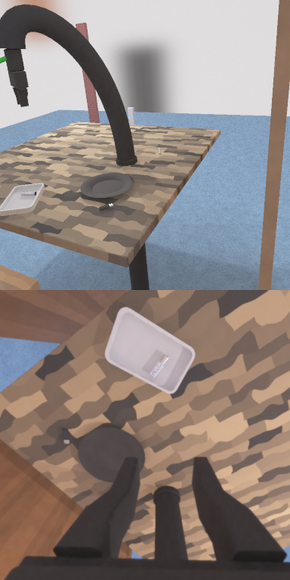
the depth at the plate at (108,452)? Reply in plain English.
=> Along the camera's viewing axis, the plate at (108,452) is 465 millimeters out.
Quick one: depth of the tray at (145,350)? Reply in plain English.
=> The depth of the tray at (145,350) is 344 millimeters.
The battery at (159,365) further away than the USB stick at (66,435)? True or false?
=> false
So how far away from us is the surface at (69,393) in this picture? Reply in plain English.
=> The surface at (69,393) lies at roughly 400 millimeters from the camera.
which is deeper the surface at (156,487) or the surface at (152,316)
Reply in plain English.
=> From the camera's viewpoint, the farther of the surface at (156,487) and the surface at (152,316) is the surface at (156,487).
Of the surface at (258,419) and the surface at (10,322), which sits deeper in the scene? Reply in plain English.
=> Seen from the camera, of the surface at (258,419) and the surface at (10,322) the further one is the surface at (10,322).
